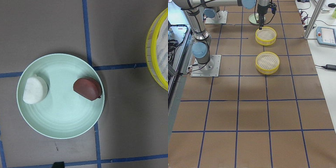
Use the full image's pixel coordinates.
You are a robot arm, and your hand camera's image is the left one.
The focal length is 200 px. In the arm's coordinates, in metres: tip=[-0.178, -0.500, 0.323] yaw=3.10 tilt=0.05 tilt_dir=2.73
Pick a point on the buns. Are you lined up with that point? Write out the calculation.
Buns: pixel (87, 87)
Going straight down, the gripper lands at: (109, 100)
Gap right in the picture ≈ -0.050 m
Gap up in the picture ≈ 0.036 m
Picture right, in the arm's axes = (cos(yaw), sin(yaw)) = (cos(3.10), sin(3.10)) = (-0.999, 0.042)
Picture up, in the arm's axes = (-sin(yaw), cos(yaw)) = (-0.042, -0.999)
Move = gap right * picture right + gap up * picture up = -0.050 * (-0.999, 0.042) + 0.036 * (-0.042, -0.999) = (0.048, -0.038) m
New position = tip + move = (-0.178, -0.500) + (0.048, -0.038) = (-0.130, -0.538) m
Length of the move = sqrt(0.048^2 + (-0.038)^2) = 0.061 m
Lined up (within 0.02 m)? 0.061 >= 0.02, so no
